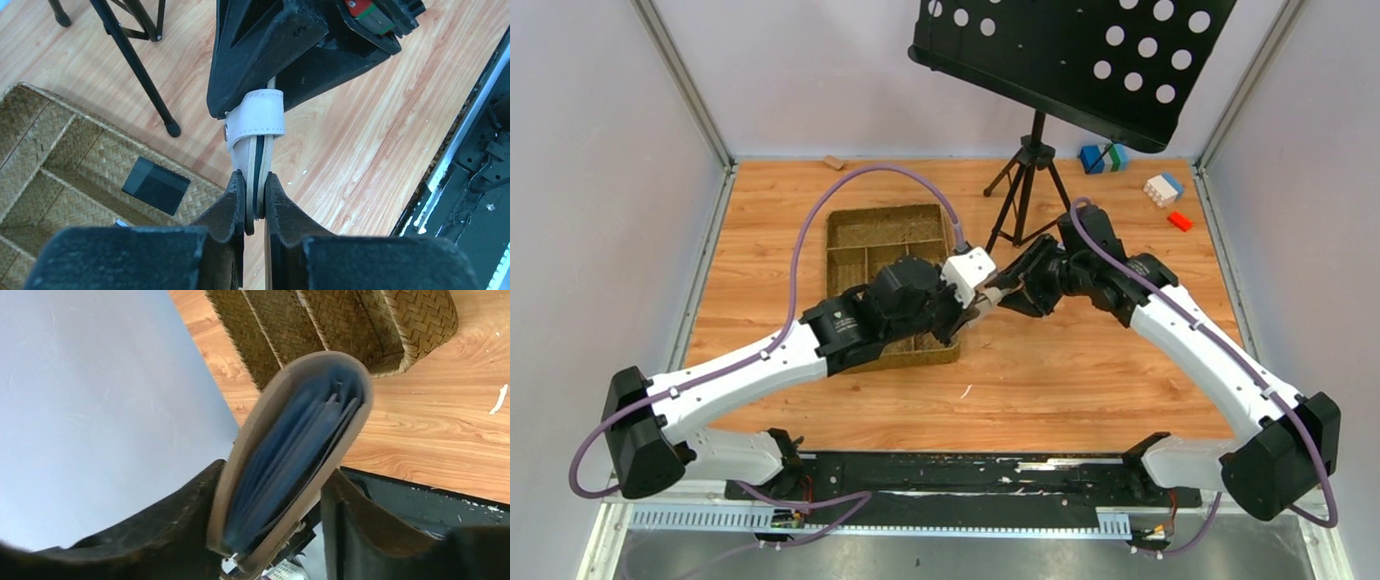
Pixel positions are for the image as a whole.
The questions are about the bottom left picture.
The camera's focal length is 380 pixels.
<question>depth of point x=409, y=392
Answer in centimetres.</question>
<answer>35.9 centimetres</answer>
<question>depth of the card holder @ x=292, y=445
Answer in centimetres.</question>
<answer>11.5 centimetres</answer>
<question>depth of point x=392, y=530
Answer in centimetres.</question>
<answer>7.6 centimetres</answer>
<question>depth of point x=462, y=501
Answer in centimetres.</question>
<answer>38.2 centimetres</answer>
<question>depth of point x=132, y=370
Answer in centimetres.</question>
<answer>74.2 centimetres</answer>
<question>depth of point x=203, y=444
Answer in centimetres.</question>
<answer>82.6 centimetres</answer>
